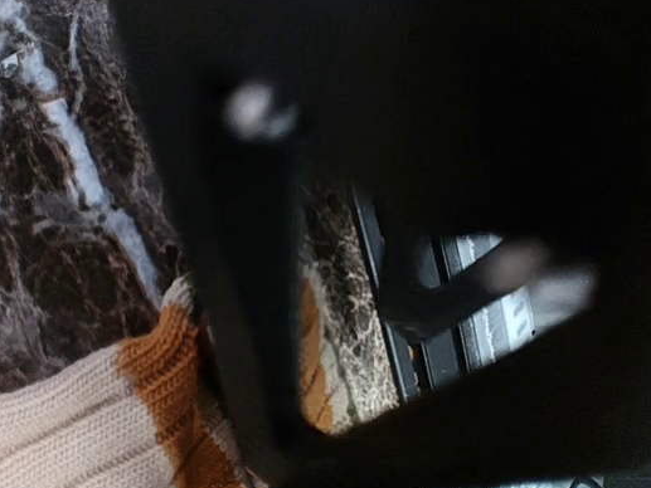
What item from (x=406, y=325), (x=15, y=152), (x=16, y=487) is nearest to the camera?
(x=16, y=487)

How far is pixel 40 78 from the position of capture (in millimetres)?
72

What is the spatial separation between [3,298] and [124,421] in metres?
0.032

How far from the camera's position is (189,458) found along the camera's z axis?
72mm

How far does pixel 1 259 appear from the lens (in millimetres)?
64

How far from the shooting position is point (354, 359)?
0.126 metres

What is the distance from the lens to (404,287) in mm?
116

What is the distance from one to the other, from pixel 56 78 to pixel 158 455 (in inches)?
3.04

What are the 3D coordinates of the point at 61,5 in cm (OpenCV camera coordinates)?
(-6.0, -5.3, 7.5)

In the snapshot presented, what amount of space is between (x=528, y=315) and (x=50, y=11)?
247 mm

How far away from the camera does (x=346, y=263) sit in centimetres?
13.0

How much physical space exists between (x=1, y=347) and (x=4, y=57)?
0.057m

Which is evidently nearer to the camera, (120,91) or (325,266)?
(120,91)

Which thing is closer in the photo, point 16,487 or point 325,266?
point 16,487

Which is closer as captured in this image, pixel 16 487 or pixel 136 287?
pixel 16 487

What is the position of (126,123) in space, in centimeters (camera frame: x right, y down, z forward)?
(-4.4, -2.6, 8.6)

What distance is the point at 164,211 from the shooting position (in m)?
0.090

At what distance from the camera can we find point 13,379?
0.062 meters

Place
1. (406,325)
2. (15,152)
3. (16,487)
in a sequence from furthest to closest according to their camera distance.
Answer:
(406,325) > (15,152) > (16,487)

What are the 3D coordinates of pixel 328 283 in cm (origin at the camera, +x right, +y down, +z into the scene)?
(0.1, 1.1, 12.2)

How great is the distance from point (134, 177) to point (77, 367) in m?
0.042

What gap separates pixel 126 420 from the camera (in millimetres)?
64

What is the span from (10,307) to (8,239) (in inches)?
0.49
